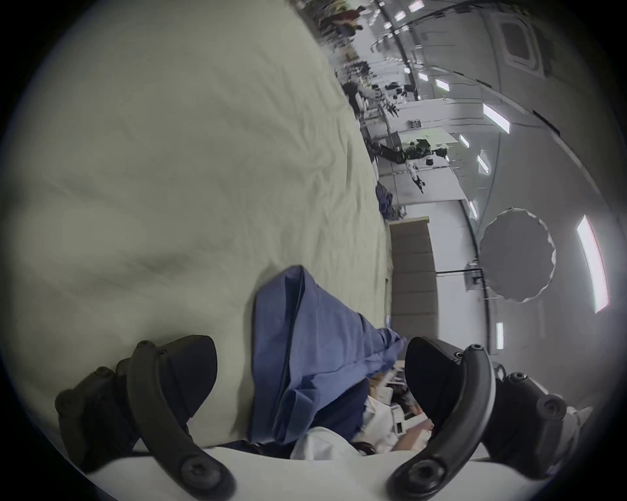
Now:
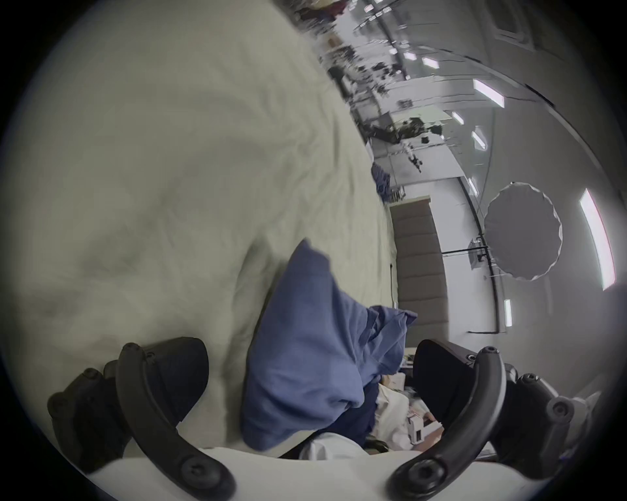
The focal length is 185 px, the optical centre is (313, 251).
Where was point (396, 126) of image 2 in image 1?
[403, 147]
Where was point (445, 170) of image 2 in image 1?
[447, 192]
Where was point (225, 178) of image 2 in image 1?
[275, 195]
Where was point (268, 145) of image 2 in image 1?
[302, 170]
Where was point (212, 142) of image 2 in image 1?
[267, 165]
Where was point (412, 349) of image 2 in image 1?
[401, 363]
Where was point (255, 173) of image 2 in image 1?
[293, 192]
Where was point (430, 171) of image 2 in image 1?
[432, 193]
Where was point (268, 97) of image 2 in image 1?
[302, 125]
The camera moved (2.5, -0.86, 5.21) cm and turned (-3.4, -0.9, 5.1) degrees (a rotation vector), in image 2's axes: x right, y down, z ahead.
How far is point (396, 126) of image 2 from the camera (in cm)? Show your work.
Match in image 1: (403, 147)
Lens distortion: too large to triangulate
Depth by eye ≈ 233.7 cm
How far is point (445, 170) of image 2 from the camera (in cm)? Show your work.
Match in image 1: (447, 192)
Lens distortion: too large to triangulate
Depth by eye ≈ 241.2 cm
